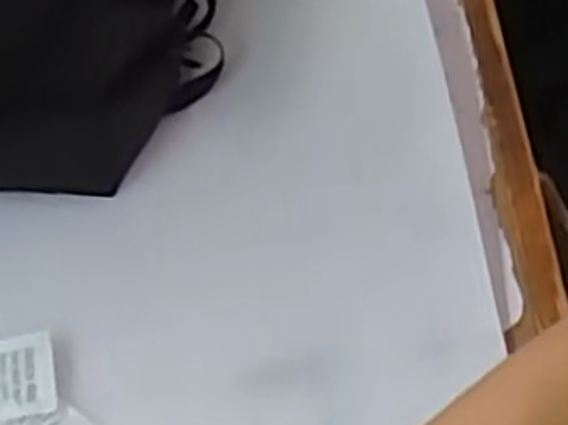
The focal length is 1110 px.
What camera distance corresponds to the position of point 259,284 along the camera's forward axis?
53.1 centimetres

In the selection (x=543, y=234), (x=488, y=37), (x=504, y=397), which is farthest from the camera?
(x=488, y=37)

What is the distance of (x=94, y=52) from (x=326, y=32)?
142 millimetres

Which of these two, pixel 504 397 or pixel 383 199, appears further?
pixel 383 199

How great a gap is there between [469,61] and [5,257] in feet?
0.900

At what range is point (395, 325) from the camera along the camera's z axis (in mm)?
526

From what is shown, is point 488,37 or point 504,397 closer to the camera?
point 504,397

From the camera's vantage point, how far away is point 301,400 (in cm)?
50.3

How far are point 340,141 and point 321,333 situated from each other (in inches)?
4.35

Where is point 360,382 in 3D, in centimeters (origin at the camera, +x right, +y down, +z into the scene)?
(3.5, 7.7, 51.0)

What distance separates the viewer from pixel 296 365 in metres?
0.512

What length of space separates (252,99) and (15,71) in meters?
0.133

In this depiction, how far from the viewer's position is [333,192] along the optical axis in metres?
0.565

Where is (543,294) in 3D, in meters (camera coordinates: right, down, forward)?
(0.125, 0.039, 0.529)

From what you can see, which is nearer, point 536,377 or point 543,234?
point 536,377

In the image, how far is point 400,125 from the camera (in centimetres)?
58.7

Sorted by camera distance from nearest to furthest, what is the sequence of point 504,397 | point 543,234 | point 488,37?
point 504,397, point 543,234, point 488,37

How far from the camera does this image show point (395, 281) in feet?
1.766

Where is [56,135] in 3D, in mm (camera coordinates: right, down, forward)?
(-110, -38, 543)

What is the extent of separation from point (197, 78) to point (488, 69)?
0.164 m

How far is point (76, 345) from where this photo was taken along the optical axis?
51.6 cm

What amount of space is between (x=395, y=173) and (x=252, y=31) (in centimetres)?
11.6

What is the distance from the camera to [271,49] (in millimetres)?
605
